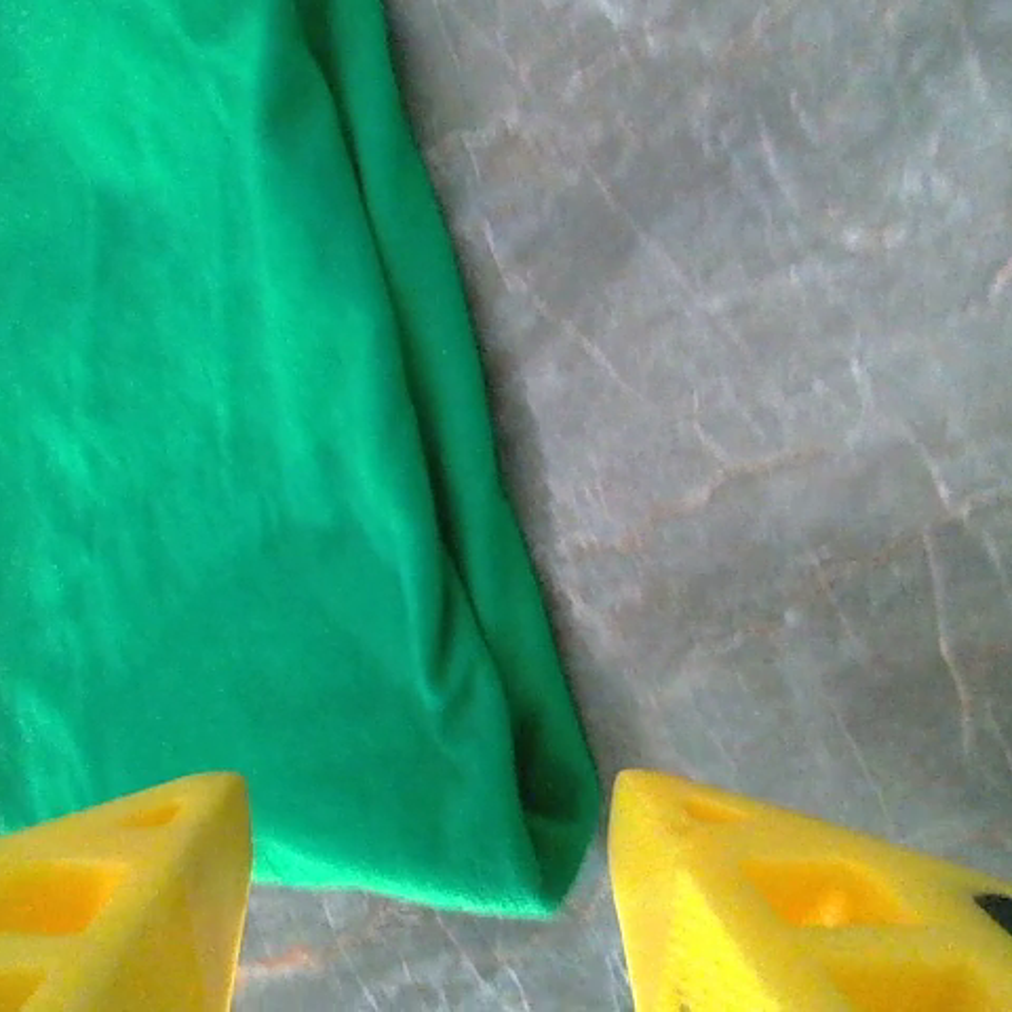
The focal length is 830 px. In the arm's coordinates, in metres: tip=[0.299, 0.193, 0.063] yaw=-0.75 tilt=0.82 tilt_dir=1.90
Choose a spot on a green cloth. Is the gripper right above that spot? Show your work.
Green cloth: at (176, 342)
Where the gripper would land: (631, 707)
Gap right in the picture: about -0.098 m
Gap up in the picture: about 0.060 m
Picture right, in the arm's axes = (cos(yaw), sin(yaw)) = (cos(-0.75), sin(-0.75)) = (0.732, -0.682)
Picture up, in the arm's axes = (-sin(yaw), cos(yaw)) = (0.682, 0.732)
Move = gap right * picture right + gap up * picture up = -0.098 * (0.732, -0.682) + 0.060 * (0.682, 0.732) = (-0.031, 0.111) m
New position = tip + move = (0.299, 0.193) + (-0.031, 0.111) = (0.268, 0.304) m
Distance to move = sqrt((-0.031)^2 + 0.111^2) = 0.115 m
Lined up (within 0.02 m)? 0.115 >= 0.02, so no
